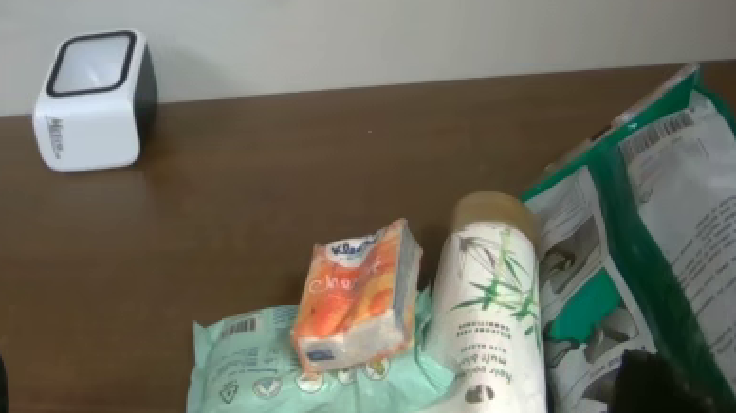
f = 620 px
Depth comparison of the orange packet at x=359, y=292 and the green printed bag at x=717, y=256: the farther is the orange packet.
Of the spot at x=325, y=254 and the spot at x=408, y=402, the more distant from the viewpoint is the spot at x=325, y=254.
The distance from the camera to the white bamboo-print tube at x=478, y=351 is 27cm.
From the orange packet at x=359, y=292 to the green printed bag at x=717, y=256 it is 13cm.
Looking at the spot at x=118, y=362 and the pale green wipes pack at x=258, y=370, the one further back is the spot at x=118, y=362.
